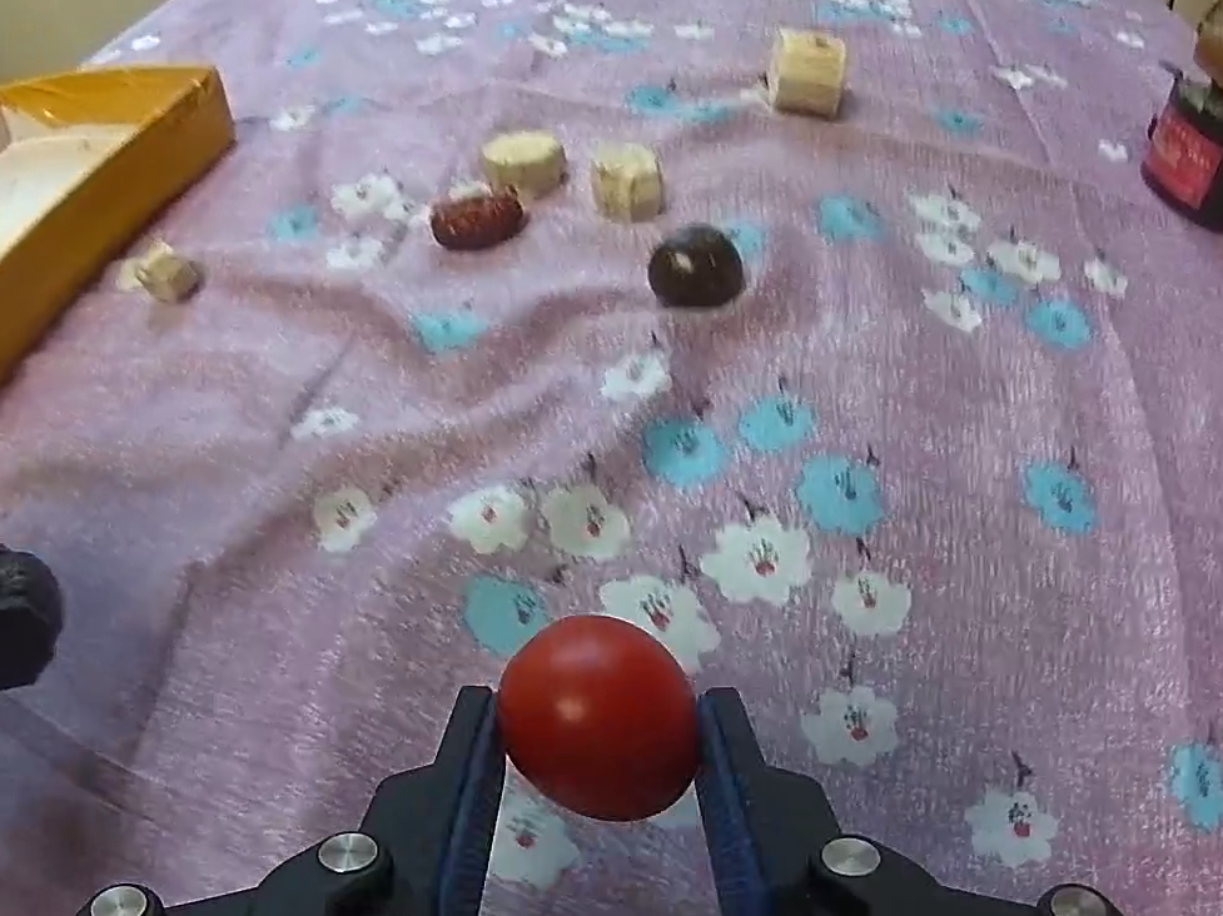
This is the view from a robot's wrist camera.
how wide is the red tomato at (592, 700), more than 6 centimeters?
No
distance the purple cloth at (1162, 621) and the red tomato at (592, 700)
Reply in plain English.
The Euclidean distance from the purple cloth at (1162, 621) to the red tomato at (592, 700) measures 15.3 centimeters.
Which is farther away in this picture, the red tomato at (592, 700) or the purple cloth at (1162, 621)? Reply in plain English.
Between the red tomato at (592, 700) and the purple cloth at (1162, 621), the greater distance from the camera belongs to the purple cloth.
